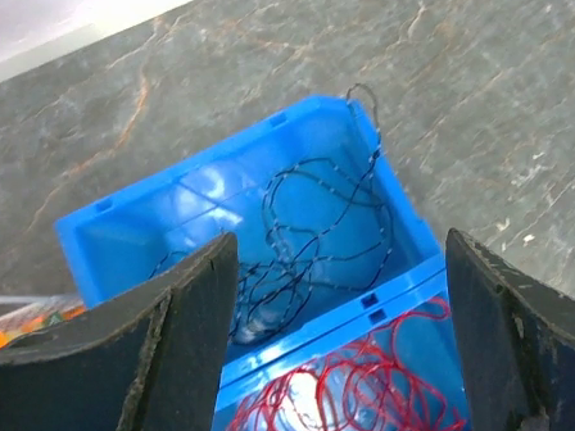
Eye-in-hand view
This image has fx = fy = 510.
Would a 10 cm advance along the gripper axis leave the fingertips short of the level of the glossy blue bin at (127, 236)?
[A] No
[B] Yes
B
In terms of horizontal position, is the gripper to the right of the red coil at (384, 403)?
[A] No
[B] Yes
A
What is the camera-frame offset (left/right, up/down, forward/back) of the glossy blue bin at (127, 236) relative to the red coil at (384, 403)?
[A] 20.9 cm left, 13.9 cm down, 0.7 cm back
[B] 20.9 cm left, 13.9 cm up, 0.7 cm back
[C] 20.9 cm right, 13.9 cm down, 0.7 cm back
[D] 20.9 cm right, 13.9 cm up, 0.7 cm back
B
